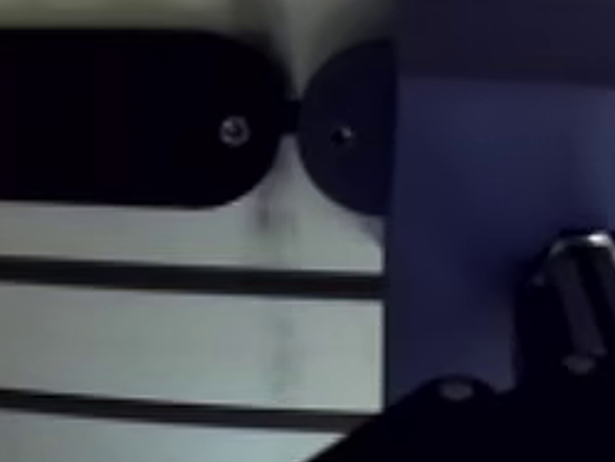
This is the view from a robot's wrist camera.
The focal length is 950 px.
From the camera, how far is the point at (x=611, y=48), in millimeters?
179 millimeters

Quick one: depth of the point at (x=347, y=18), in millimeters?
228 millimeters

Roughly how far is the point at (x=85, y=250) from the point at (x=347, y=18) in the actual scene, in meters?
0.100 meters

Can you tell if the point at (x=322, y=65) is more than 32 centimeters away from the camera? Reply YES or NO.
NO

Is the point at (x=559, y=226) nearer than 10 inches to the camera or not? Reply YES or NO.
YES

